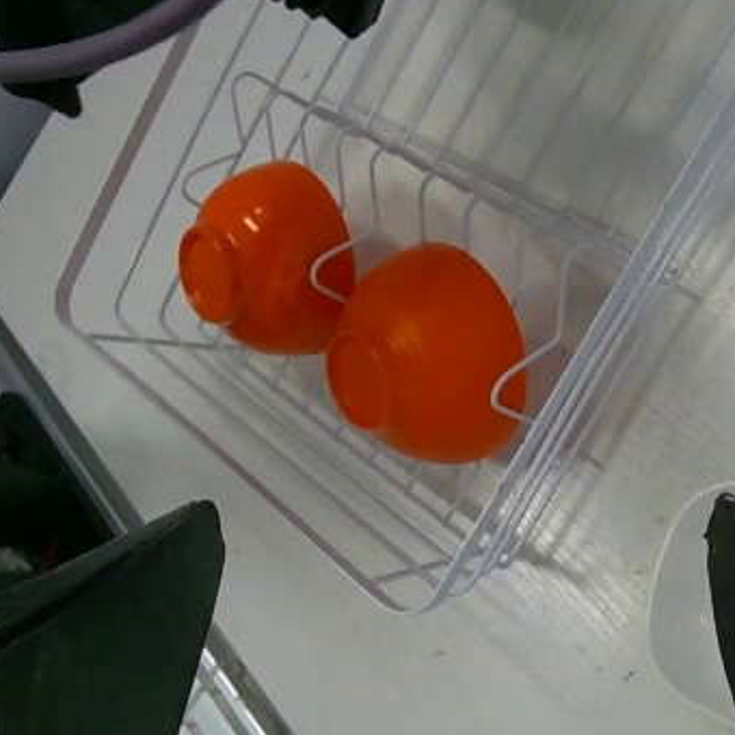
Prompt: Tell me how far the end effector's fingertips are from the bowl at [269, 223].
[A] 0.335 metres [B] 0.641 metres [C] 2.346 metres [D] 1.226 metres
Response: [A] 0.335 metres

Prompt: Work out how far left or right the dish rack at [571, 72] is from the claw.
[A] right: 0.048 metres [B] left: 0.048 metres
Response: [A] right: 0.048 metres

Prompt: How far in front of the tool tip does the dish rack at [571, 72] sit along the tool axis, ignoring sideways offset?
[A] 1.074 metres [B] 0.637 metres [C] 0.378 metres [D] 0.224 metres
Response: [C] 0.378 metres

